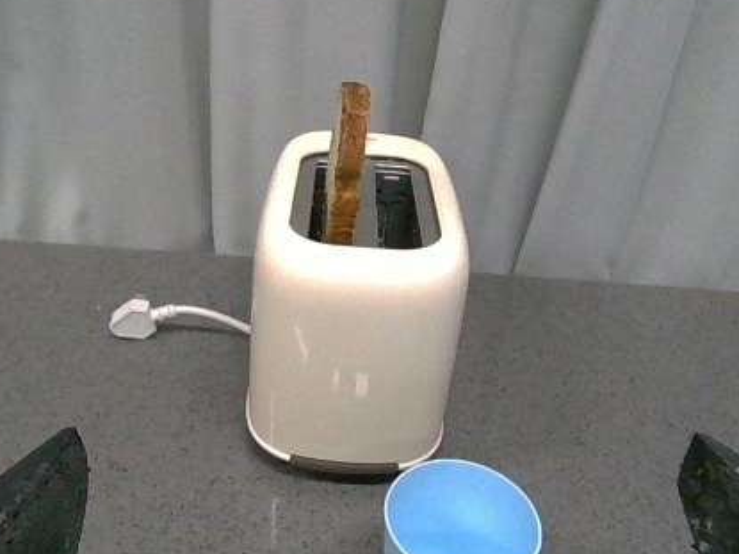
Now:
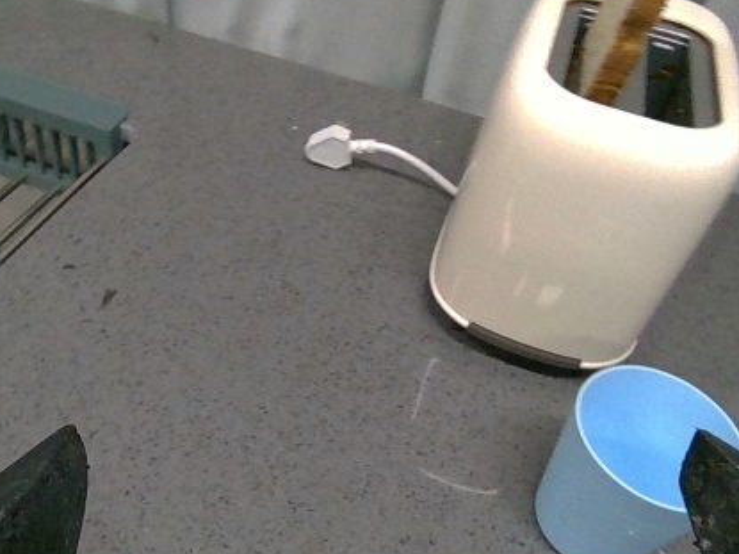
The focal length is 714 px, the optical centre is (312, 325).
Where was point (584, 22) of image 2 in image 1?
[322, 171]
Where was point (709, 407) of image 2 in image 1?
[501, 480]
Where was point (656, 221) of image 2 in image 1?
[414, 331]
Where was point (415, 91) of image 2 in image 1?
[208, 248]
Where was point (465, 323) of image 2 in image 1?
[287, 457]
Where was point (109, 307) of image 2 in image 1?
out of view
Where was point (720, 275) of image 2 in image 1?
[503, 350]
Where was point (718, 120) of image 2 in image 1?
[439, 235]
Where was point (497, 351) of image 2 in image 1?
[325, 474]
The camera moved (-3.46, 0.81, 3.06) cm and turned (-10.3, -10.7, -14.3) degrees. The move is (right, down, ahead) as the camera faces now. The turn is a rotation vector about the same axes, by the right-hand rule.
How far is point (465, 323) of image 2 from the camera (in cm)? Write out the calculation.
In image 1: (287, 457)
Lens distortion: small
Corrected for the turn = (287, 457) rotated by (10.3, 10.7, 14.3) degrees = (404, 335)
Shift in x = 404 - 465 = -61 px
Pixels from centre = 404 - 312 = 92 px
Depth = (focal length * move right - pixels from centre * move ahead) / shift = (714 * (-3.46) - 92 * 3.06) / (-61) = (-2470.44 - 281.52) / (-61) = -2751.96 / (-61) = 45.1 cm
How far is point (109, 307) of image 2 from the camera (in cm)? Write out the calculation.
In image 1: out of view, so can't triangulate
Depth by eye: about 44.5 cm
